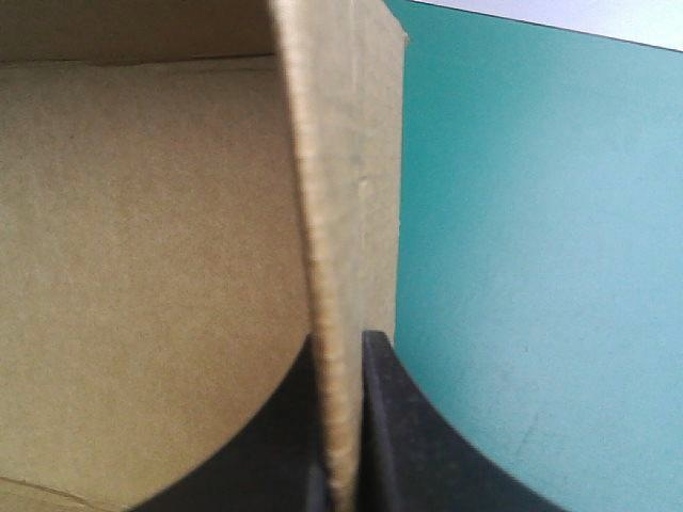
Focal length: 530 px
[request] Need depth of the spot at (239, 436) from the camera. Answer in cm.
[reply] 7.7 centimeters
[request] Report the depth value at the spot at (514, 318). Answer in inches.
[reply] 13.0 inches
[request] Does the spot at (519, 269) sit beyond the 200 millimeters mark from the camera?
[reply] yes
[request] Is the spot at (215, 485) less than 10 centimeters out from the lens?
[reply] yes
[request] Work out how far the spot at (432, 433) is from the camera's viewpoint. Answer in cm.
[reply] 7.9 centimeters
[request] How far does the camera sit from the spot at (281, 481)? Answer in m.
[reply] 0.065 meters
